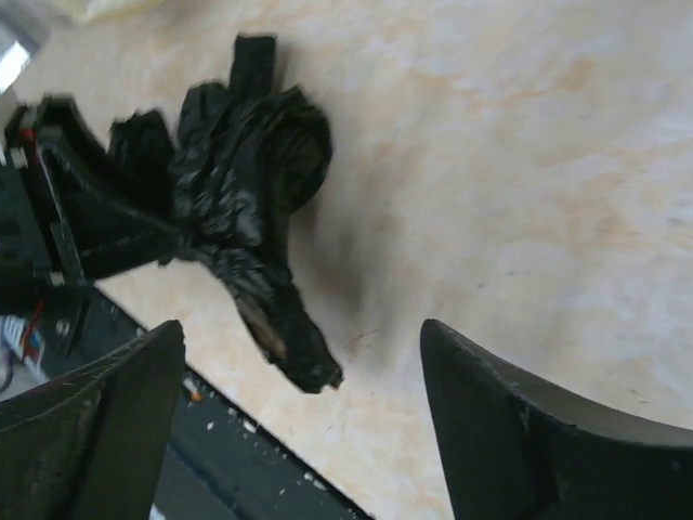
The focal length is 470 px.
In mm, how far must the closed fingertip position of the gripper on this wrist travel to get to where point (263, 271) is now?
100

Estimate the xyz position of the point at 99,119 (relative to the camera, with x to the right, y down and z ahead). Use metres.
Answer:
(-0.252, -0.143, 0.459)

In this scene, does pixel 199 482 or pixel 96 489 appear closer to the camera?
pixel 96 489

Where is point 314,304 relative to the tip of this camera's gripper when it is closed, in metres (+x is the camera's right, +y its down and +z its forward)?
(-0.008, 0.009, 0.169)

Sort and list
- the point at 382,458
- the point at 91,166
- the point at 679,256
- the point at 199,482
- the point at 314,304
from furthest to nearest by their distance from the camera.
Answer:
the point at 199,482 > the point at 314,304 > the point at 382,458 > the point at 91,166 > the point at 679,256

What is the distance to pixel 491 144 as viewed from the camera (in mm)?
267

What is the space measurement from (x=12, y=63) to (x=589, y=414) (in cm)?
27.8

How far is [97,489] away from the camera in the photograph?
83 mm

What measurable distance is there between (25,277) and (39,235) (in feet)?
0.885

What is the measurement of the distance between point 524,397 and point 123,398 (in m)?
0.079

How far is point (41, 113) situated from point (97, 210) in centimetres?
5.9

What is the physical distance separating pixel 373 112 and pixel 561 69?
109 millimetres

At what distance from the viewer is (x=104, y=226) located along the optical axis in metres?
0.255

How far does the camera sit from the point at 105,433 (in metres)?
0.086

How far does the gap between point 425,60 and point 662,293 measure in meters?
0.181

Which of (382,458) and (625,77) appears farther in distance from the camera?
(382,458)

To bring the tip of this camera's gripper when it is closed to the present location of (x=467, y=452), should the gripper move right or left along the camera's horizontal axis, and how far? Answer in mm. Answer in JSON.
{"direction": "right", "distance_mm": 41}

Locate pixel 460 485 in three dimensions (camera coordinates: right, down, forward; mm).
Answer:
(27, 53, 110)

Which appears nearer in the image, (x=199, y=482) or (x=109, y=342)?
(x=199, y=482)

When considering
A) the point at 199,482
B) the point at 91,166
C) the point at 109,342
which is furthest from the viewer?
the point at 109,342

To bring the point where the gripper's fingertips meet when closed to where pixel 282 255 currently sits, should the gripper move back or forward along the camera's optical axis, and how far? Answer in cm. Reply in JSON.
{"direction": "forward", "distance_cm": 10.2}

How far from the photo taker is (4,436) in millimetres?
58

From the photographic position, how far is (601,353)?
0.769 ft

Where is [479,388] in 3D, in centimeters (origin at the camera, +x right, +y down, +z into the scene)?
(2.7, 2.7, 9.9)

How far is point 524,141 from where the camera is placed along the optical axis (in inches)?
10.16

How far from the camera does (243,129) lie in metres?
0.268

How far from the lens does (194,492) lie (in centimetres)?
35.5
